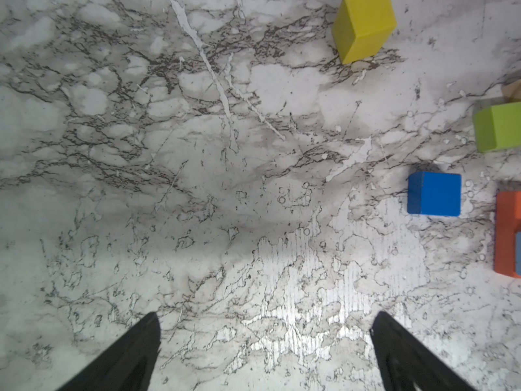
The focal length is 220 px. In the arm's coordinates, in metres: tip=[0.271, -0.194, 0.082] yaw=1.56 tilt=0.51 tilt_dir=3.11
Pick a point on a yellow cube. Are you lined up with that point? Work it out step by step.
Yellow cube: pixel (364, 23)
Where the gripper would land: (260, 273)
Gap right in the image ≈ 0.071 m
Gap up in the image ≈ 0.167 m
Image right, in the arm's axes = (cos(yaw), sin(yaw)) = (cos(1.56), sin(1.56)) = (0.011, 1.000)
Image up, in the arm's axes = (-sin(yaw), cos(yaw)) = (-1.000, 0.011)
Move = gap right × image right + gap up × image up = 0.071 × (0.011, 1.000) + 0.167 × (-1.000, 0.011) = (-0.166, 0.073) m
Target = tip + move = (0.271, -0.194) + (-0.166, 0.073) = (0.105, -0.121) m
Distance to move = √((-0.166)² + 0.073²) = 0.181 m
Lined up (within 0.02 m)? 0.181 ≥ 0.02, so no
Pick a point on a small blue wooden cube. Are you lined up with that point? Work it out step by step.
Small blue wooden cube: pixel (434, 192)
Where the gripper would land: (260, 273)
Gap right in the image ≈ 0.127 m
Gap up in the image ≈ 0.059 m
Image right, in the arm's axes = (cos(yaw), sin(yaw)) = (cos(1.56), sin(1.56)) = (0.011, 1.000)
Image up, in the arm's axes = (-sin(yaw), cos(yaw)) = (-1.000, 0.011)
Move = gap right × image right + gap up × image up = 0.127 × (0.011, 1.000) + 0.059 × (-1.000, 0.011) = (-0.058, 0.128) m
Target = tip + move = (0.271, -0.194) + (-0.058, 0.128) = (0.213, -0.066) m
Distance to move = √((-0.058)² + 0.128²) = 0.141 m
Lined up (within 0.02 m)? 0.141 ≥ 0.02, so no
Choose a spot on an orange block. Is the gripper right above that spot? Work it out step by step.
Orange block: pixel (519, 215)
Where the gripper would land: (260, 273)
Gap right in the image ≈ 0.190 m
Gap up in the image ≈ 0.044 m
Image right, in the arm's axes = (cos(yaw), sin(yaw)) = (cos(1.56), sin(1.56)) = (0.011, 1.000)
Image up, in the arm's axes = (-sin(yaw), cos(yaw)) = (-1.000, 0.011)
Move = gap right × image right + gap up × image up = 0.190 × (0.011, 1.000) + 0.044 × (-1.000, 0.011) = (-0.042, 0.190) m
Target = tip + move = (0.271, -0.194) + (-0.042, 0.190) = (0.229, -0.004) m
Distance to move = √((-0.042)² + 0.190²) = 0.195 m
Lined up (within 0.02 m)? 0.195 ≥ 0.02, so no
